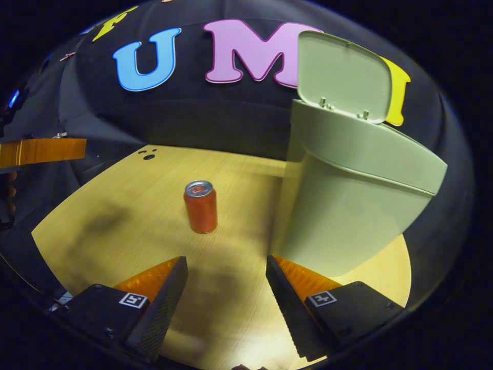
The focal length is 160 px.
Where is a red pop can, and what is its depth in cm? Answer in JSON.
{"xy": [198, 190], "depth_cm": 29.7}
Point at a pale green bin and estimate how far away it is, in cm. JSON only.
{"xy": [363, 178], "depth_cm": 10.2}
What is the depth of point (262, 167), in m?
0.578
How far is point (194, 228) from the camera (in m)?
0.338
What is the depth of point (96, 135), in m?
0.636
